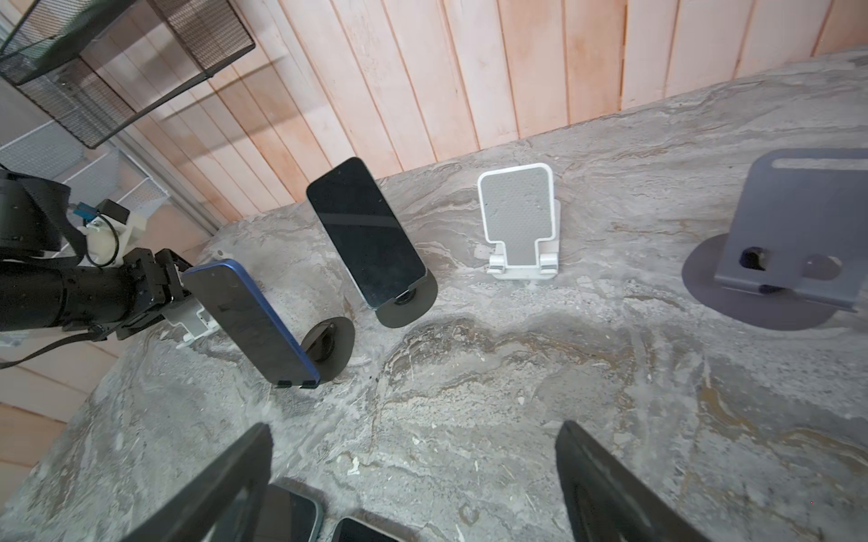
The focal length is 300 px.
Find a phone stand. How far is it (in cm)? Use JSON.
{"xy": [520, 206], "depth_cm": 28.1}
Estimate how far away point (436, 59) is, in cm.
43.9
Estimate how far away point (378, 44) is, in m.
0.443
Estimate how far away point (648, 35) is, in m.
0.371
